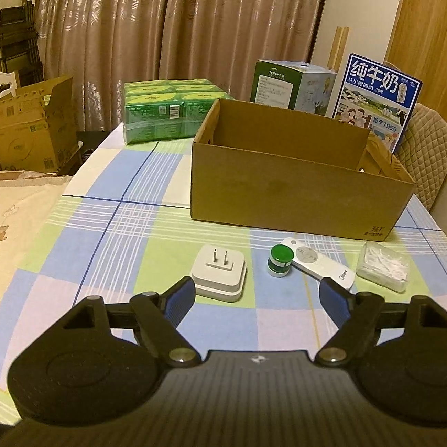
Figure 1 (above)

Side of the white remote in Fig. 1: right.
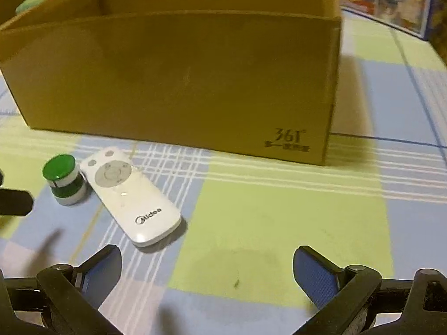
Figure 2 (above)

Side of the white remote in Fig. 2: left.
